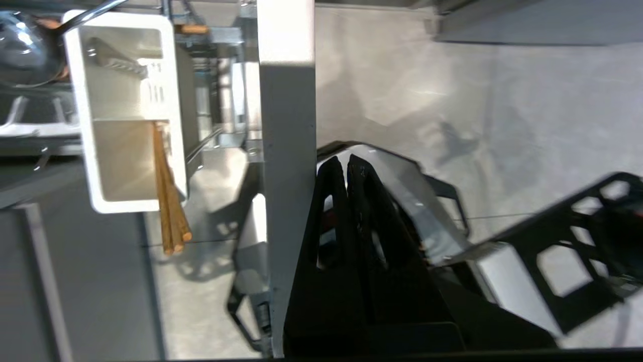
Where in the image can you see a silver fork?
(117, 60)

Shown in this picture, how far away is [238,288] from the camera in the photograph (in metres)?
0.736

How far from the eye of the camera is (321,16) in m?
0.890

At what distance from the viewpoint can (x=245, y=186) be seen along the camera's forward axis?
92.1 cm

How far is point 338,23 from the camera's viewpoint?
34.98 inches

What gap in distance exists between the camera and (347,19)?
2.916ft

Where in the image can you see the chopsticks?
(169, 201)

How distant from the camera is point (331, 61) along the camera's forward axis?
90.9cm

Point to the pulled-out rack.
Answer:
[221,136]

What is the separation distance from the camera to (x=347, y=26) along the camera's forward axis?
0.892m

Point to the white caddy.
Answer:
(126, 110)
